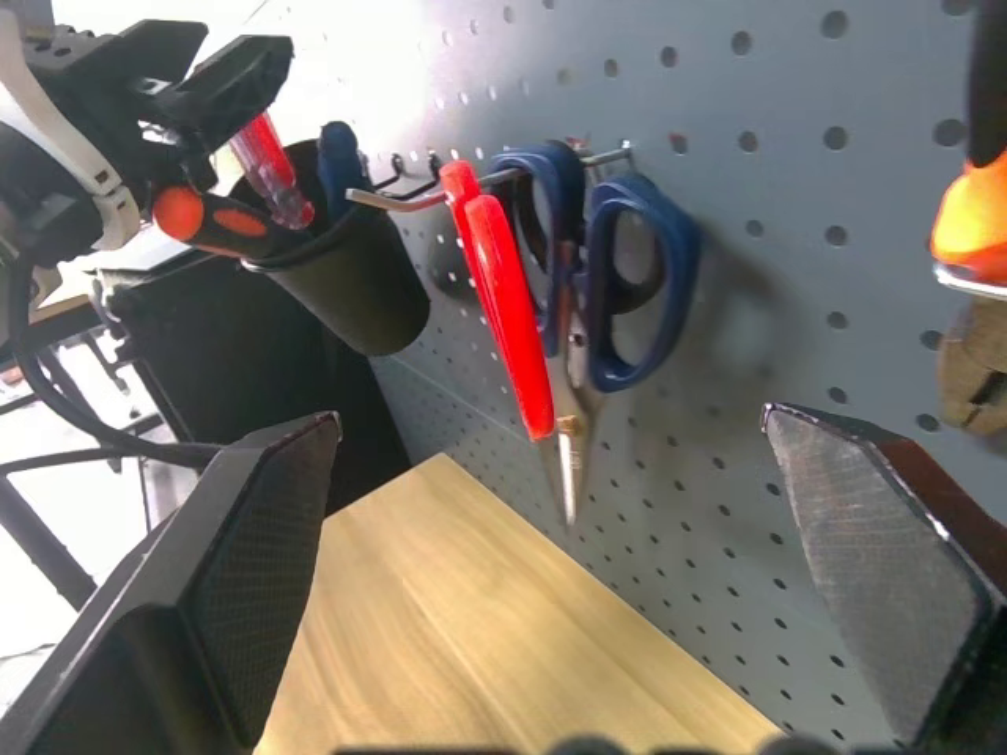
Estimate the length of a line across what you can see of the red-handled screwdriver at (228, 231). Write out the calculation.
True size ≈ 2.5 cm
Edges: (222, 253), (237, 202)
Size in the image = √((237 − 222)² + (253 − 202)²) = 53 px
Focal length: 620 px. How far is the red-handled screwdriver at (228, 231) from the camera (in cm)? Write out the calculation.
Distance = focal length × true size ÷ size in the image = 620 × 2.5 ÷ 53 = 29.2 cm
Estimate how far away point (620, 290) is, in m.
0.224
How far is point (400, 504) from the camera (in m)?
0.543
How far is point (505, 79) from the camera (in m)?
0.251
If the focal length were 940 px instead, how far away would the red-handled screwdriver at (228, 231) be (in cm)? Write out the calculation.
Distance = focal length × true size ÷ size in the image = 940 × 2.5 ÷ 53 = 44.3 cm
